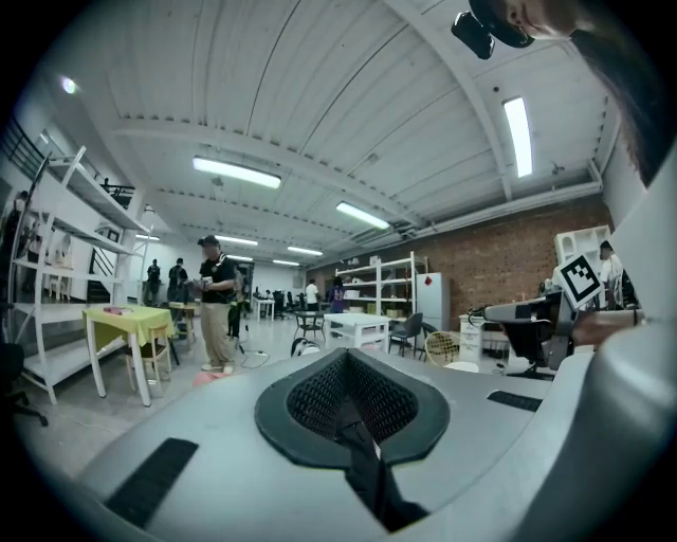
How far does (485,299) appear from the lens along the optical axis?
2507 mm

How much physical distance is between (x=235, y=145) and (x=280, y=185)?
46.21 inches

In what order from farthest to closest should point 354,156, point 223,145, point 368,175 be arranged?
1. point 368,175
2. point 354,156
3. point 223,145

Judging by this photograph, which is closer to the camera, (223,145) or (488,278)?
(223,145)

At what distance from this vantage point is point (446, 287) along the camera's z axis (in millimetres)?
2941

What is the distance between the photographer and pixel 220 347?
5.339 feet

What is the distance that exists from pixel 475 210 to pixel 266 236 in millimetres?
6058

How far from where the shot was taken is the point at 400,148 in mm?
1757

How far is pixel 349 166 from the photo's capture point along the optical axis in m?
2.167

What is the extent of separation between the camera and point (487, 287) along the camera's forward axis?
2.506 m

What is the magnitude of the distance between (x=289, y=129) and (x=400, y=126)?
1.313m

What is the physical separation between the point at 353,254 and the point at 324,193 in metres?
3.121

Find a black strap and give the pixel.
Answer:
[371, 483]

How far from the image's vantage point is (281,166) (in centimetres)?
214.0

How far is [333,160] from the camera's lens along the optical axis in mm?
2048

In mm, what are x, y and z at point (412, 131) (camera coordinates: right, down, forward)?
(827, -1663, 1470)

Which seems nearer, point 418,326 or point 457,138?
point 457,138

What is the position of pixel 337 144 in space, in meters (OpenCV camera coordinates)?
(-0.062, -1.643, 1.768)
